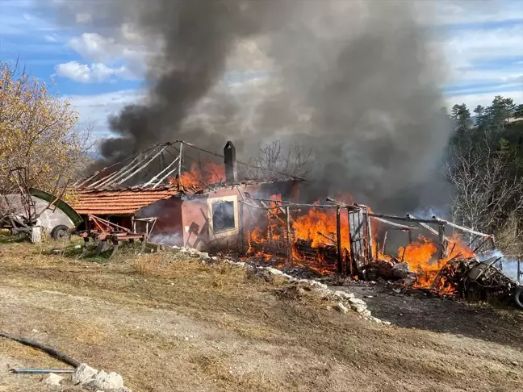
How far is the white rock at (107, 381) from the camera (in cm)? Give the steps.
Edge pixels: (90, 381), (124, 386)
Physical size: about 33.2 cm
Apparent size = sqrt((124 - 90)^2 + (386 - 381)^2) = 34 px
Focal length: about 410 px
Distance from the camera = focal length * physical size / apparent size = 410 * 33.2 / 34 = 400.4 cm
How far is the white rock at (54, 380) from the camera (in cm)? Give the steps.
Edge pixels: (42, 381), (61, 385)
Physical size: about 19.2 cm
Apparent size = sqrt((61 - 42)^2 + (385 - 381)^2) = 19 px
Distance from the camera = focal length * physical size / apparent size = 410 * 19.2 / 19 = 414.3 cm
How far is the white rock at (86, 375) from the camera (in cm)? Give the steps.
Edge pixels: (90, 366), (74, 384)
Physical size: about 24.5 cm
Apparent size = sqrt((90 - 74)^2 + (384 - 366)^2) = 24 px
Distance from the camera = focal length * physical size / apparent size = 410 * 24.5 / 24 = 418.5 cm
